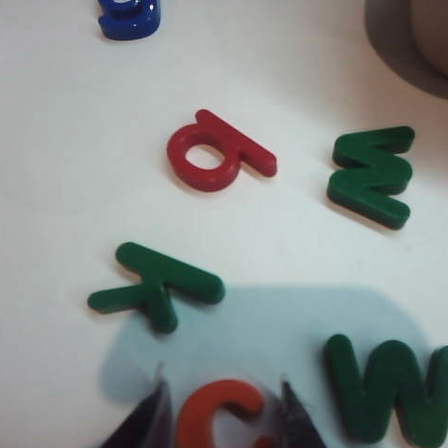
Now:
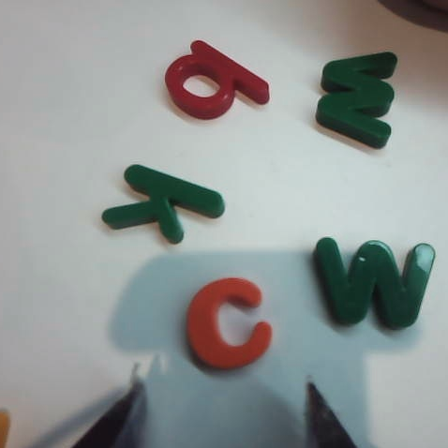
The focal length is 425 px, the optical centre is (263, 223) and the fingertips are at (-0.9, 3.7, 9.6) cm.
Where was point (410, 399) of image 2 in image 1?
out of view
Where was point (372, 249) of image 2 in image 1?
[392, 351]
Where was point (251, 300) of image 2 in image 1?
[252, 409]
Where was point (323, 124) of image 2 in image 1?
[335, 200]
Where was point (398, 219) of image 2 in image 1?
[420, 313]
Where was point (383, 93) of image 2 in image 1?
[400, 170]
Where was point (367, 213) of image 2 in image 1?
[385, 304]
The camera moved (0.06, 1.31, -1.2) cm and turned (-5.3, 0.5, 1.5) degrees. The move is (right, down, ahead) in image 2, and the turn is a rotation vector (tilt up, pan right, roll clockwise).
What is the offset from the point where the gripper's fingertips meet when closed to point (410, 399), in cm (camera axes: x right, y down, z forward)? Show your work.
Match in image 1: out of view, so can't triangulate
Depth by eye ~ 11.1 cm
Right of the camera = (x - centre x) * depth / focal length = (410 - 263) * 11.1 / 425 = 3.8 cm
Down from the camera = (y - centre y) * depth / focal length = (399 - 223) * 11.1 / 425 = 4.6 cm
Offset = (right, down, depth) - fingertips = (3.8, 4.6, 11.1) - (-0.9, 3.7, 9.6) = (4.7, 0.9, 1.5) cm
Would closing now pinch that exact spot? maybe
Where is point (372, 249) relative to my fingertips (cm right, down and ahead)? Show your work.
Match in image 1: (392, 351)
Lens distortion: small
Without the rotation = (392, 351) rotated by (5.3, -0.5, -1.5) degrees = (388, 306)
Parallax in y = 306 - 249 = 57 px
Pixels from centre = 306 - 223 = 83 px
Depth = (focal length * move down - pixels from centre * move ahead) / parallax = (425 * 1.31 - 83 * (-1.2)) / 57 = (556.75 - (-99.6)) / 57 = 656.35 / 57 = 11.5 cm
Right of the camera = (x - centre x) * depth / focal length = (372 - 263) * 11.5 / 425 = 2.9 cm
Down from the camera = (y - centre y) * depth / focal length = (249 - 223) * 11.5 / 425 = 0.7 cm
Offset = (right, down, depth) - fingertips = (2.9, 0.7, 11.5) - (-0.9, 3.7, 9.6) = (3.8, -3.0, 1.9) cm
Would closing now pinch that exact spot? no
